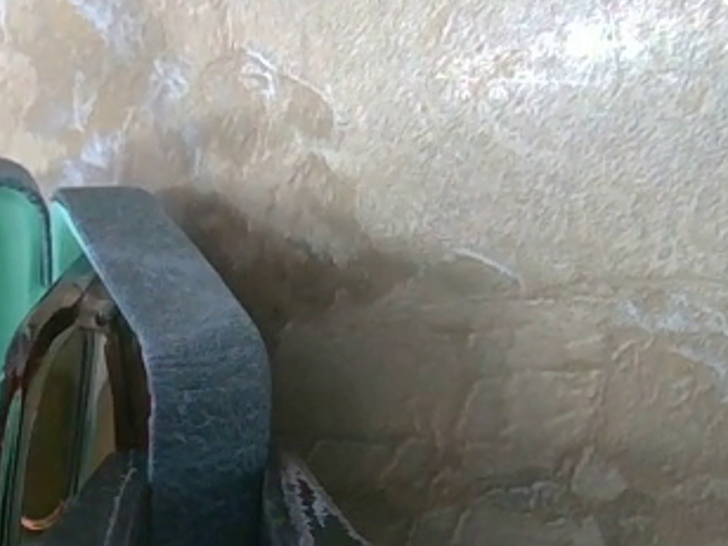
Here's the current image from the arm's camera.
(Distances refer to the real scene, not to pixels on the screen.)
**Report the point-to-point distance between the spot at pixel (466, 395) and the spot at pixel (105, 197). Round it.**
7 centimeters

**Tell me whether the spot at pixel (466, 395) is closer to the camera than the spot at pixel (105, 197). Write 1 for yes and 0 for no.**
1

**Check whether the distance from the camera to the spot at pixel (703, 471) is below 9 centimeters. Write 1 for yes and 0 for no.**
0

